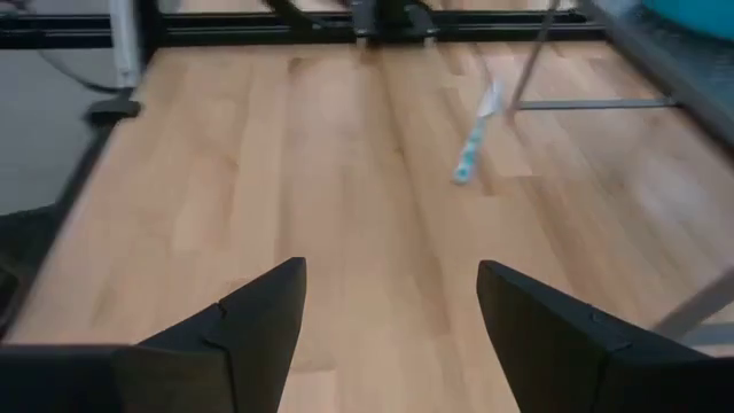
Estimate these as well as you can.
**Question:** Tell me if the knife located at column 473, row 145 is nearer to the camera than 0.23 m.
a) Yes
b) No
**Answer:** b)

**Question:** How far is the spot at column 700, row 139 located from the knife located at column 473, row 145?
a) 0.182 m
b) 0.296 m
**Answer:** b)

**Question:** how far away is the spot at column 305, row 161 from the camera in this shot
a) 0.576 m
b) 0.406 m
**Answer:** b)

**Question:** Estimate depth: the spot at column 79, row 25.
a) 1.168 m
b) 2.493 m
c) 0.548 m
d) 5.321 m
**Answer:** c)

